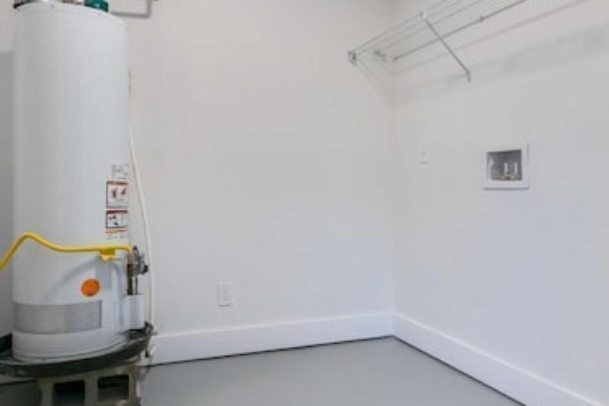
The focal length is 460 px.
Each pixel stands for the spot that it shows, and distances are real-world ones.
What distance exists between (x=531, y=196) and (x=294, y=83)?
1.45 meters

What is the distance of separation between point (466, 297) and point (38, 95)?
2011 mm

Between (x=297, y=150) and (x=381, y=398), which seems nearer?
(x=381, y=398)

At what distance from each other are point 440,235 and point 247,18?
159cm

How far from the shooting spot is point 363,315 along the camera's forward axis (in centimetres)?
277

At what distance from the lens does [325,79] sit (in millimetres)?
2695

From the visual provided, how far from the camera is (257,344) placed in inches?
101

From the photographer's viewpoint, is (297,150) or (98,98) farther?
(297,150)

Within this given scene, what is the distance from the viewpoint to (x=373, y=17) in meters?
2.77

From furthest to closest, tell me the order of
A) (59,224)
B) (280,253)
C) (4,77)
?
1. (280,253)
2. (4,77)
3. (59,224)

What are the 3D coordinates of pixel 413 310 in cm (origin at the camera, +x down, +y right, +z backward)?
(61, 64, -263)

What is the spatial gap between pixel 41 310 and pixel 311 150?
1.52 metres

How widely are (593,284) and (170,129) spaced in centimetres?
202

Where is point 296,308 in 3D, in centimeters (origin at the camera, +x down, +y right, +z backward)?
(60, -4, -265)

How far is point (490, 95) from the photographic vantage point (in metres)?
2.00

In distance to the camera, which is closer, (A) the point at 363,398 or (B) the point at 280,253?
(A) the point at 363,398

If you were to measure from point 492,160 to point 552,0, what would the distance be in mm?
688

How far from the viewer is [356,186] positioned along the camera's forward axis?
278 cm

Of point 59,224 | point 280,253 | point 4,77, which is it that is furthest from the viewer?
point 280,253

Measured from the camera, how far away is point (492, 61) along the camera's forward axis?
198 cm

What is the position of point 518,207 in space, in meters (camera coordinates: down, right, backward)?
(0.02, 0.90, -1.86)

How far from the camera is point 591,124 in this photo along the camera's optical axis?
1536 millimetres

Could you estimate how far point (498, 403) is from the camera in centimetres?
187
